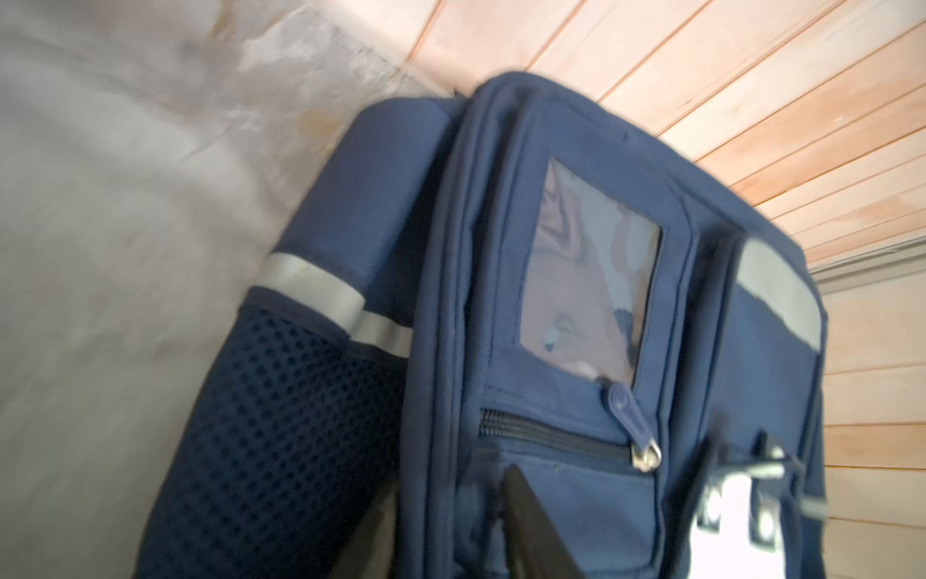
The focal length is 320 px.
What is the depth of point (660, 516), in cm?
12.8
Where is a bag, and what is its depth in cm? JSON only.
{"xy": [609, 356], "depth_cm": 13.2}
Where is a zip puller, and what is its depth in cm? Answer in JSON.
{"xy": [622, 406], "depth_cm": 12.7}
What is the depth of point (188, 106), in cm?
12.3
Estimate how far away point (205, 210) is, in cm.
11.6
